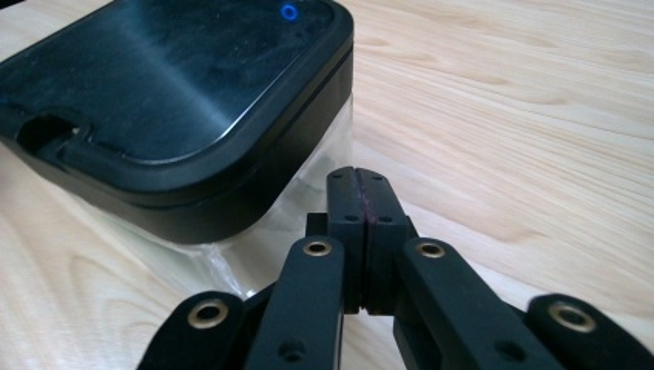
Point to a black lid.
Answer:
(165, 93)

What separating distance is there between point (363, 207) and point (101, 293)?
0.116 metres

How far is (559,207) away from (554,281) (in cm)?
3.6

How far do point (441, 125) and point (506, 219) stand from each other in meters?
0.062

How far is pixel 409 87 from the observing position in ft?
0.668

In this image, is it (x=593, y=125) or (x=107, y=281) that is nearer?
(x=107, y=281)

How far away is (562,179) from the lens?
0.154 meters

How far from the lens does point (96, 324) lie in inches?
4.94

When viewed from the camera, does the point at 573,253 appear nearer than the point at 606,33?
Yes

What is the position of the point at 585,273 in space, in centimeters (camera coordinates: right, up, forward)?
(9.9, -3.3, 12.6)

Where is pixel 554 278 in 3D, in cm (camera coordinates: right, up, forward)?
(8.7, -3.5, 12.6)

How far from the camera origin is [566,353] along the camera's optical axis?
5.0 centimetres

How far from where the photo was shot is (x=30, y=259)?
14.5 cm

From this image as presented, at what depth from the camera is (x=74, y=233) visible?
5.98 inches

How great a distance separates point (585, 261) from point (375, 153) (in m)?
0.098

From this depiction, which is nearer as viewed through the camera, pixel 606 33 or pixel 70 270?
pixel 70 270

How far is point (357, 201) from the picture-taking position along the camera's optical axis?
0.088 meters

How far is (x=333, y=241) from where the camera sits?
0.076m
